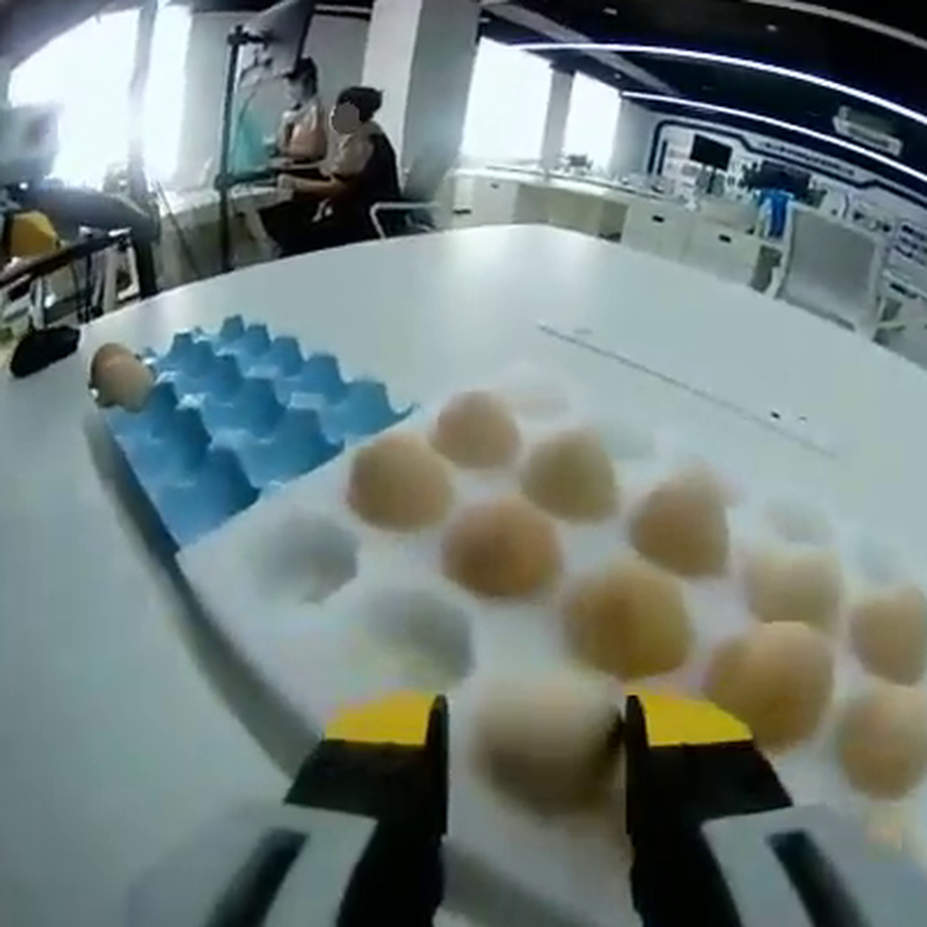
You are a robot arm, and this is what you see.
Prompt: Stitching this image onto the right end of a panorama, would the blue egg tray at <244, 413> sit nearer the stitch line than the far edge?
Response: Yes

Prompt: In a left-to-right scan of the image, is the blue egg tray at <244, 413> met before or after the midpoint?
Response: Before

